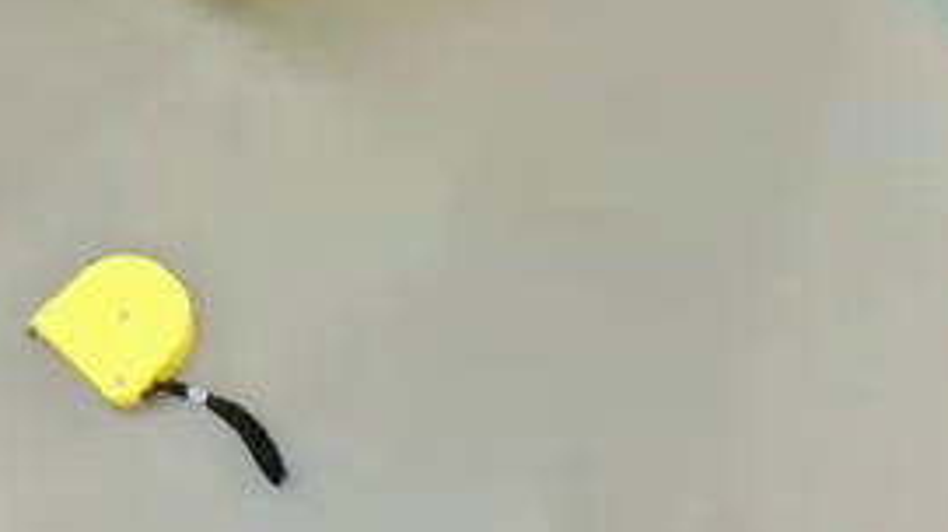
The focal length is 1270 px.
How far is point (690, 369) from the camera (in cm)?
53.6
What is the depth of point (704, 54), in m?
0.606
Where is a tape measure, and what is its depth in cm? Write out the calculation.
Pixel: (120, 330)
Opposite edges: (74, 276), (286, 469)
Span in pixels = sqrt((286 - 74)**2 + (469 - 276)**2) = 287 px
True span ~ 12.4 cm
Depth = focal length * true span / span in pixels = 1270 * 12.4 / 287 = 54.9 cm
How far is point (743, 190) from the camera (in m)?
0.572
